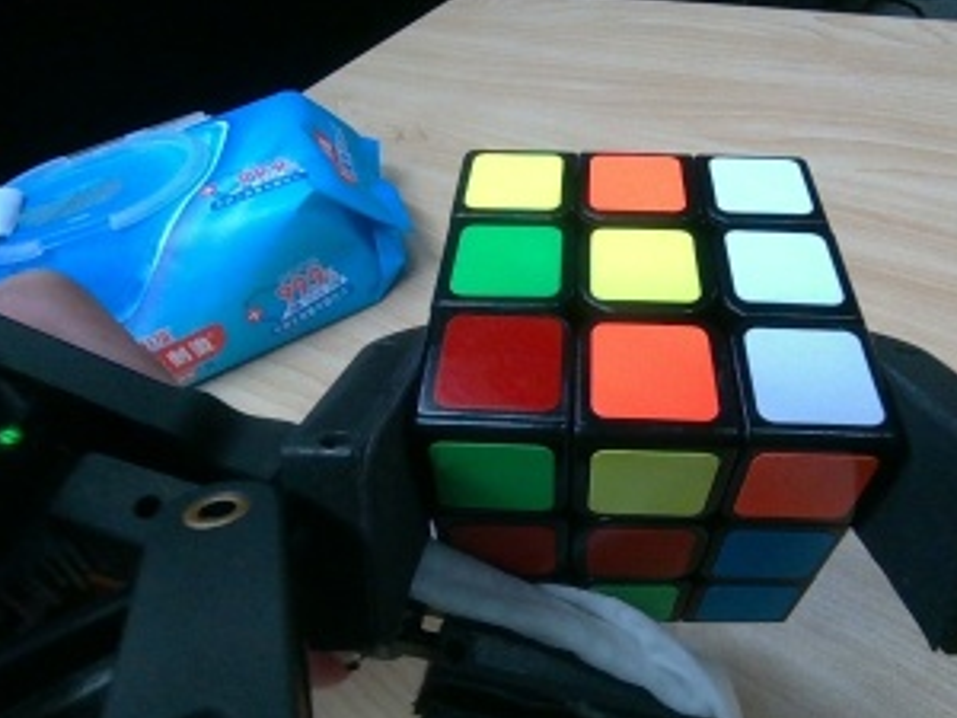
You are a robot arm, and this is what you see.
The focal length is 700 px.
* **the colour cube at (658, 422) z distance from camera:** 2.7 inches.
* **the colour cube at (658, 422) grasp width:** 1.9 inches.
